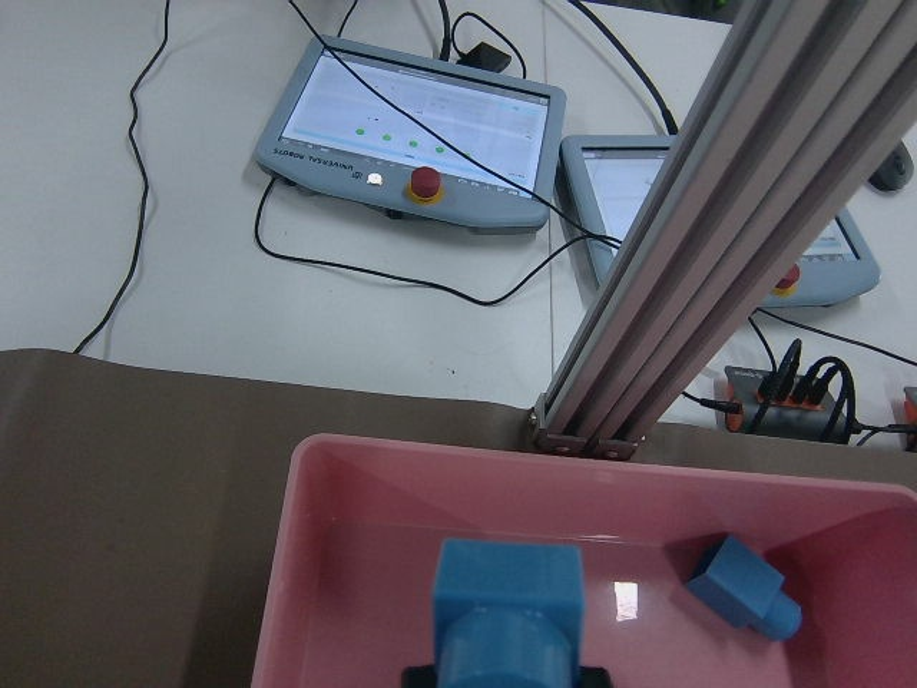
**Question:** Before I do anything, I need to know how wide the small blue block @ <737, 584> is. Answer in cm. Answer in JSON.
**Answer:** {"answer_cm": 4.1}

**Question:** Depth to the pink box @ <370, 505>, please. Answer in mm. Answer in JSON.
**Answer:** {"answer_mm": 381}

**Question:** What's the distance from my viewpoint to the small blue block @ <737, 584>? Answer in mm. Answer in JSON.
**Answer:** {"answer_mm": 378}

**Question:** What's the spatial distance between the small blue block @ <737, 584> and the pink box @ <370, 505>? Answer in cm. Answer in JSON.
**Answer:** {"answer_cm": 21.3}

